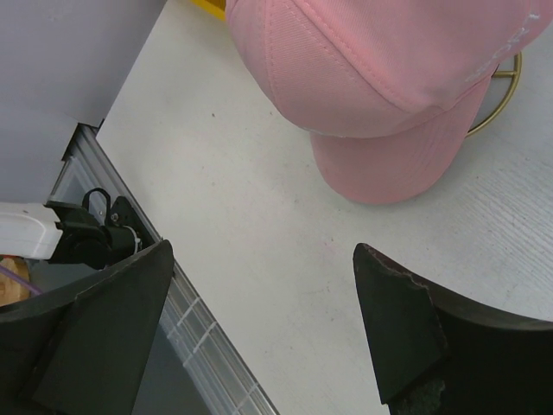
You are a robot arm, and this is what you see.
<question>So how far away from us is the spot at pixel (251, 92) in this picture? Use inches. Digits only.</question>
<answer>18.8</answer>
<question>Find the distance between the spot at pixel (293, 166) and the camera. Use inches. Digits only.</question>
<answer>16.9</answer>
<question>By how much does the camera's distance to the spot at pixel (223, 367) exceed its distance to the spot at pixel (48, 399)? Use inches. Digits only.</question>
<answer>15.4</answer>
